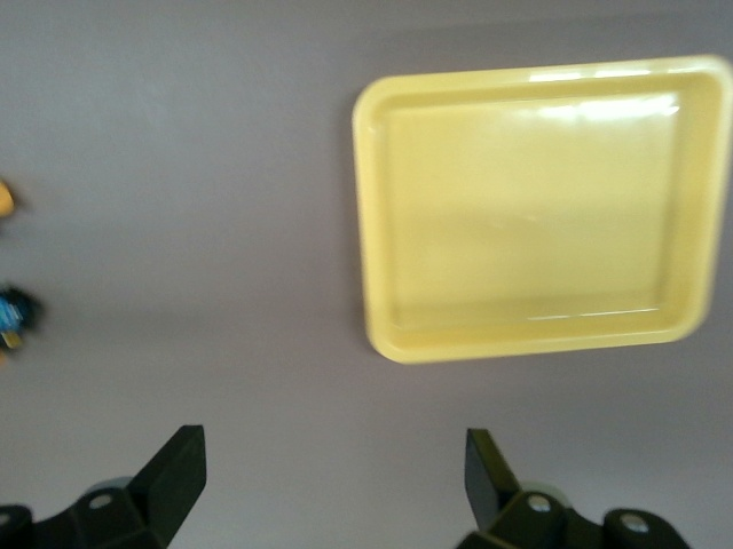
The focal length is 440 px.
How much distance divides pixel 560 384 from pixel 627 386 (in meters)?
0.076

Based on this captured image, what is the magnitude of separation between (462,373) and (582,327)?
0.434 ft

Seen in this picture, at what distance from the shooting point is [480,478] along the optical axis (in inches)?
5.07

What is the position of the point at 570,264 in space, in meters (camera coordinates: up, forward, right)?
(0.012, 0.449, 0.205)

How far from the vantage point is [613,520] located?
0.320 feet

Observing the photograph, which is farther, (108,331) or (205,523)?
(205,523)

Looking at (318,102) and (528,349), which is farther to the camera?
(528,349)

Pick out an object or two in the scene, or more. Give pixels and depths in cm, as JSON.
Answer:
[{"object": "yellow tray", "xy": [540, 205], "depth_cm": 43.1}]

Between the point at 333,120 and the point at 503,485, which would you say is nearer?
the point at 503,485

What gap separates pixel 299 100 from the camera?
399 millimetres

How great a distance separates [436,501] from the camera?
52.2cm

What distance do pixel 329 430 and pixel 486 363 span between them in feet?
0.617

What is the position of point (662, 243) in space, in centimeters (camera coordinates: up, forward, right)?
(3.4, 44.4, 29.7)

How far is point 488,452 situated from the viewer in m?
0.128

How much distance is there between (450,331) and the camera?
1.515 feet

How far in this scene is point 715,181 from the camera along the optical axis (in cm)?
40.7

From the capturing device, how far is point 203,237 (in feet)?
1.411

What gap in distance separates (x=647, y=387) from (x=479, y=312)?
21.5cm
